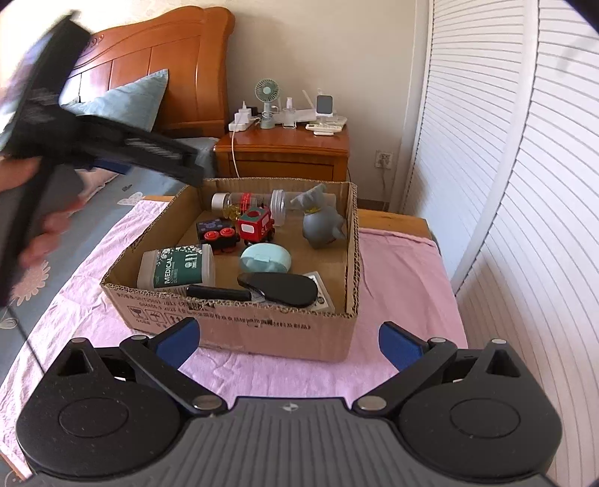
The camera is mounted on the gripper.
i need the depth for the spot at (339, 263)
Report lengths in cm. approx. 33.6 centimetres
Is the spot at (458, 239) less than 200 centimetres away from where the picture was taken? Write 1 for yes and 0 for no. 1
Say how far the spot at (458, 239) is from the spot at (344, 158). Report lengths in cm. approx. 44.6 centimetres
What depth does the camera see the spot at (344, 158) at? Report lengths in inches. approx. 34.3 inches
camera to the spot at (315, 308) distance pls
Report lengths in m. approx. 0.271 metres
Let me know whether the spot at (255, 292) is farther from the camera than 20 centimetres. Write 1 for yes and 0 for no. 1
